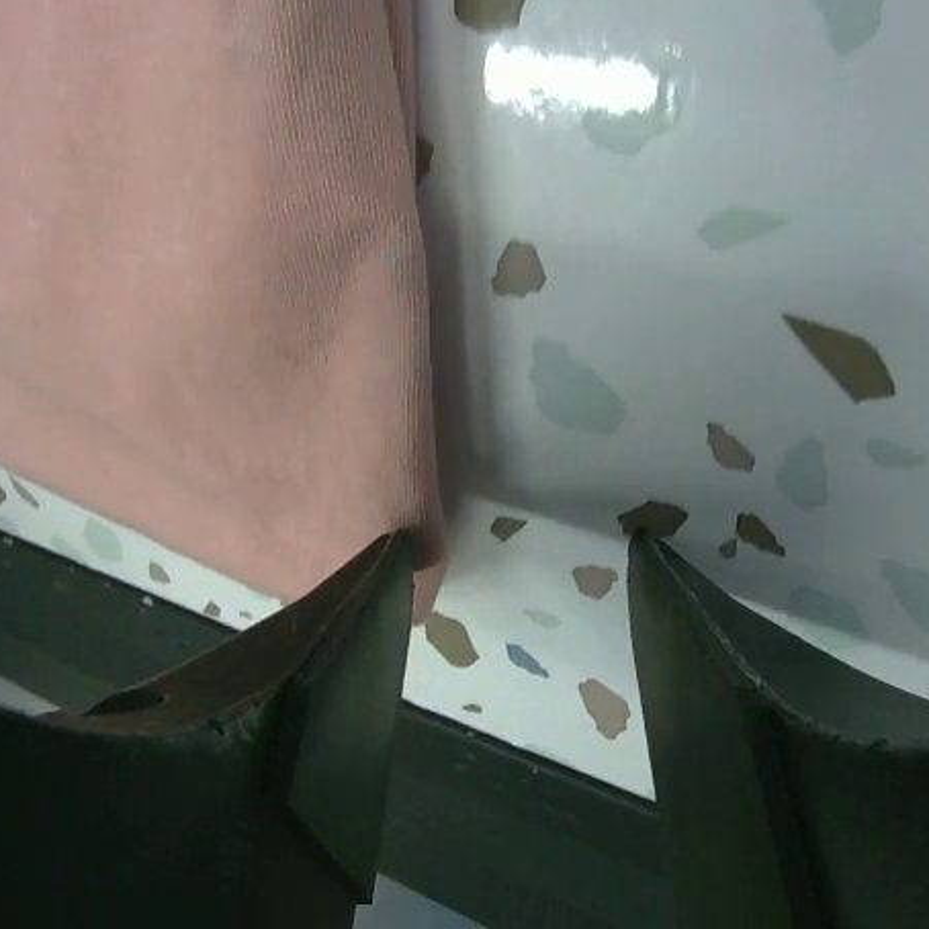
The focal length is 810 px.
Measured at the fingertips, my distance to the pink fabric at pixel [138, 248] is 3 in.
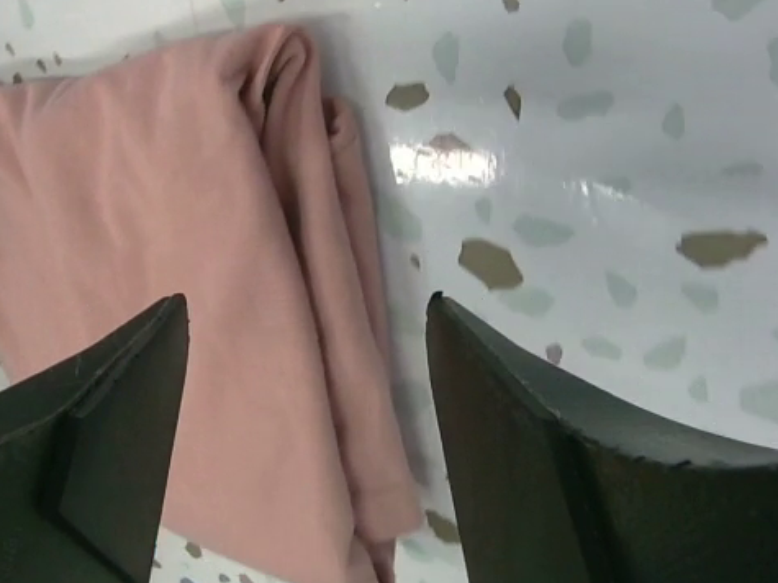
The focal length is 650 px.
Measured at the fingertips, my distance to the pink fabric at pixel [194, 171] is 3 in.
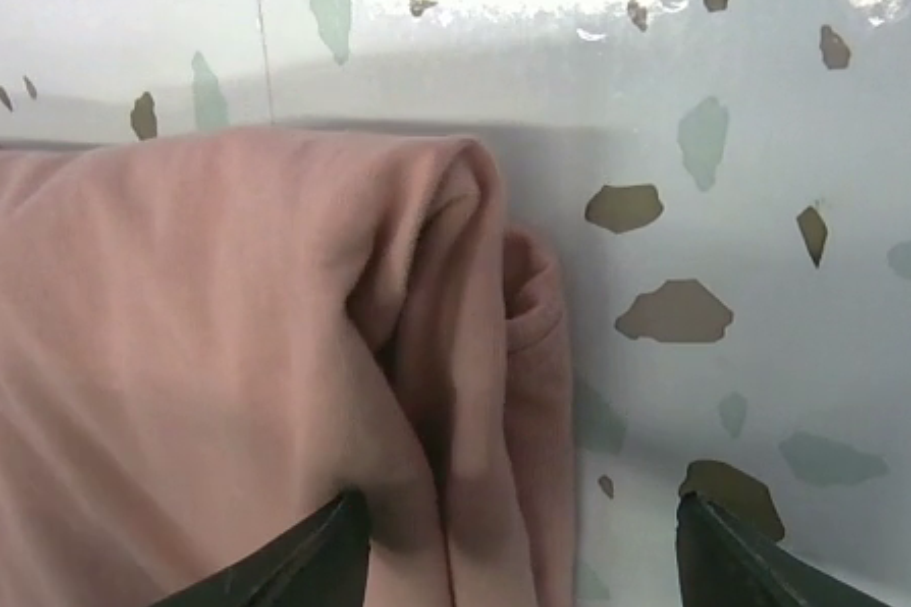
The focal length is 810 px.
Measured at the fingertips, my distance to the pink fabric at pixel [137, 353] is 3 in.
